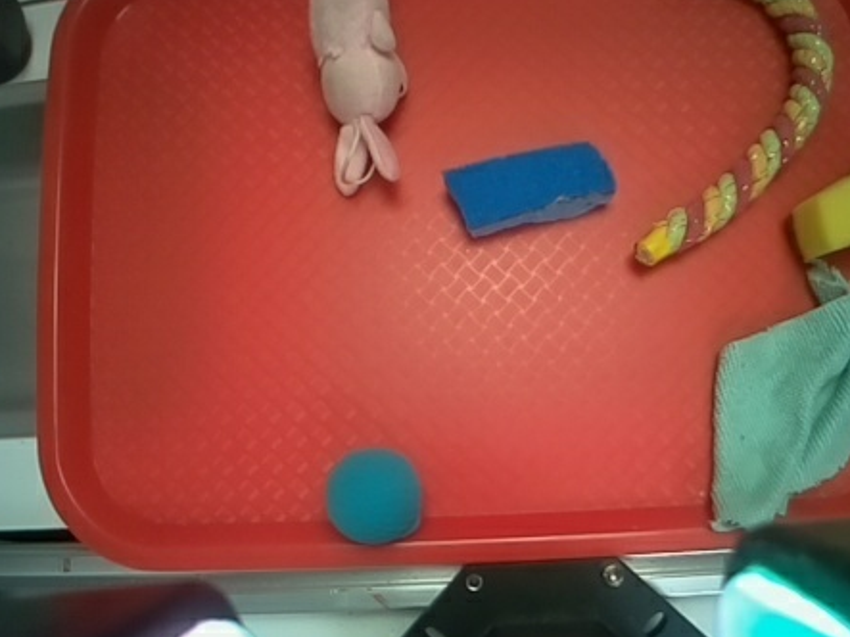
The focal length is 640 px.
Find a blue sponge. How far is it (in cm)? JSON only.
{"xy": [551, 185], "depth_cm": 29.3}
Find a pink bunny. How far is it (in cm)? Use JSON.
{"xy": [363, 75], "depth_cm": 27.8}
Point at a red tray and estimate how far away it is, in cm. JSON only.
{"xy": [248, 325], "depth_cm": 29.6}
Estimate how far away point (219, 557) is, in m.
0.278
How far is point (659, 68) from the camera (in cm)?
30.6
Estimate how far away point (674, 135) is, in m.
0.304
